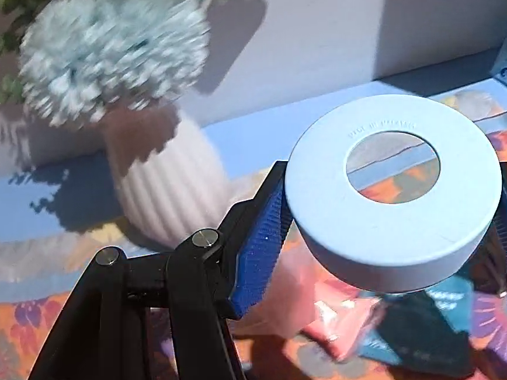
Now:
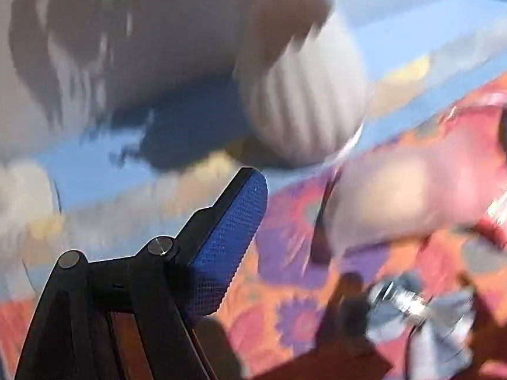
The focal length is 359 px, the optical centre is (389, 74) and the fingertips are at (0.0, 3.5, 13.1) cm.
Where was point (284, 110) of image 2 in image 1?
[139, 207]
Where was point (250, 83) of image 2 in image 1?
[117, 179]
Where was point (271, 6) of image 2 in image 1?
[117, 127]
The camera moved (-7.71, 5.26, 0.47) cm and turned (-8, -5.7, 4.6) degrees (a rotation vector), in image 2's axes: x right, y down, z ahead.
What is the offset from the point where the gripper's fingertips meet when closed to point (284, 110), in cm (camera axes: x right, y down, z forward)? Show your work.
In image 1: (139, 207)
Lens distortion: too large to triangulate
Depth ≈ 20.6 cm
Right of the camera ≈ -6.2 cm
Down from the camera ≈ 2.1 cm
Offset = (right, down, depth) - fingertips = (-6.2, 2.1, 20.6) - (0.0, 3.5, 13.1) = (-6.2, -1.4, 7.5) cm
Between the fingers? no
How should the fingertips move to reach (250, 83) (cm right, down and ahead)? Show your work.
In image 1: (117, 179)
Lens distortion: too large to triangulate
Depth ≈ 20.4 cm
Right of the camera ≈ -8.3 cm
Down from the camera ≈ 0.5 cm
Offset = (right, down, depth) - fingertips = (-8.3, 0.5, 20.4) - (0.0, 3.5, 13.1) = (-8.3, -3.0, 7.3) cm
Between the fingers? no
